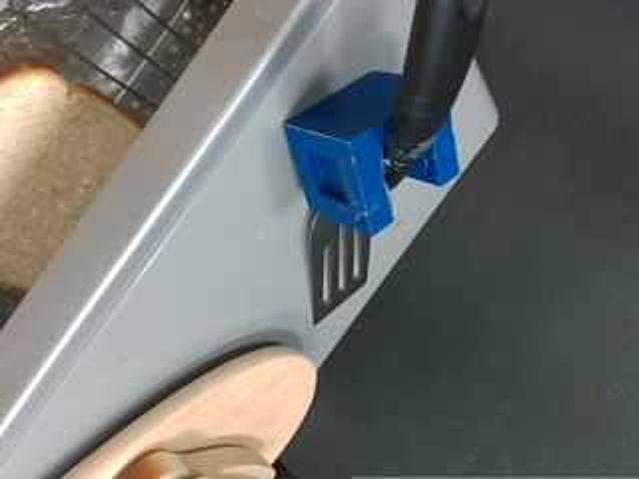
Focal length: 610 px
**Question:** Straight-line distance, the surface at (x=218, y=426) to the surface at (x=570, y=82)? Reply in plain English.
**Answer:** roughly 42.0 cm

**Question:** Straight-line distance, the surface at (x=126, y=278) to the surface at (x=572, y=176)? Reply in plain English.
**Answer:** roughly 39.1 cm

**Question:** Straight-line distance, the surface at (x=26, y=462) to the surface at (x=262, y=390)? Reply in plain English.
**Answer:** roughly 10.4 cm

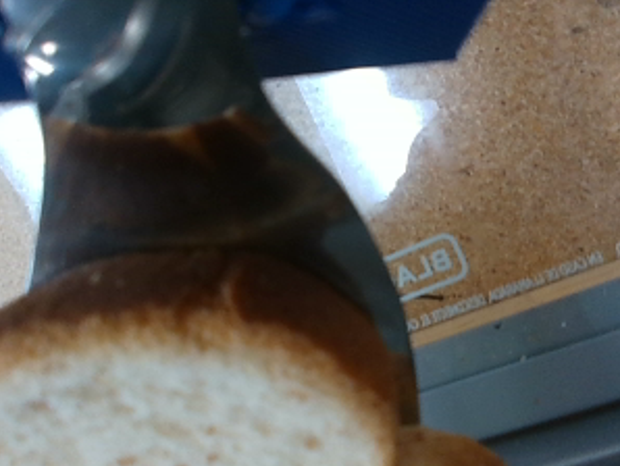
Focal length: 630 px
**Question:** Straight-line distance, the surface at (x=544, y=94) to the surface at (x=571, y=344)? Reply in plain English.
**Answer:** roughly 8.4 cm

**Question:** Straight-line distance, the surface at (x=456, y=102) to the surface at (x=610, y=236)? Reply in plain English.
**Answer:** roughly 6.0 cm

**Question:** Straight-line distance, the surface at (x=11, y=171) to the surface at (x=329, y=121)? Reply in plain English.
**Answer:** roughly 13.1 cm

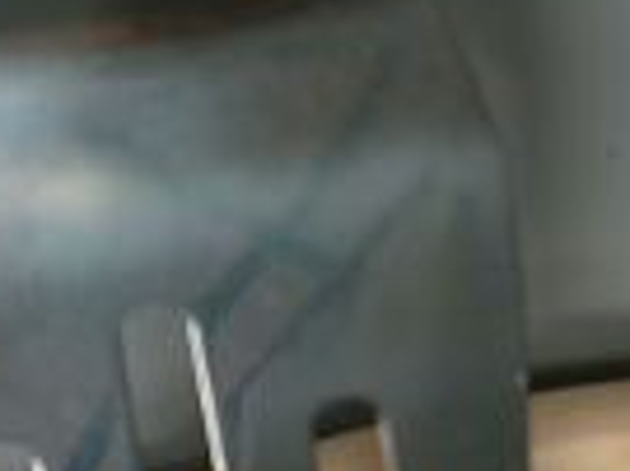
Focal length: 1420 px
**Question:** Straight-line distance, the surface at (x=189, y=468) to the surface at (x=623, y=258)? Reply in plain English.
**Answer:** roughly 4.7 cm

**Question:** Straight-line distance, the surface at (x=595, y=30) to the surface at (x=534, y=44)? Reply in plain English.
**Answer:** roughly 0.5 cm

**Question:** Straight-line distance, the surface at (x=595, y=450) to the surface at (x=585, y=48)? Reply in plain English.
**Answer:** roughly 3.6 cm

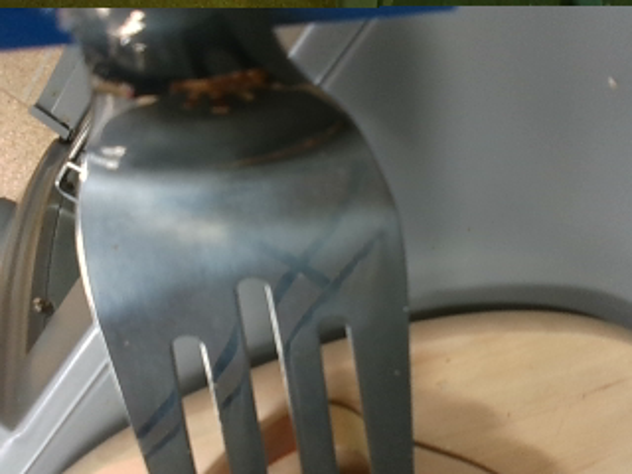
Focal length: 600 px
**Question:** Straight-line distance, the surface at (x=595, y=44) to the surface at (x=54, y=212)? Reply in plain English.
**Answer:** roughly 21.2 cm

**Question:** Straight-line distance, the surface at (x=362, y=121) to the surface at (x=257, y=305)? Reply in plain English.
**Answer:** roughly 5.1 cm

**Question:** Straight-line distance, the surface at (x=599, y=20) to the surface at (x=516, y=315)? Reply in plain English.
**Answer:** roughly 6.9 cm

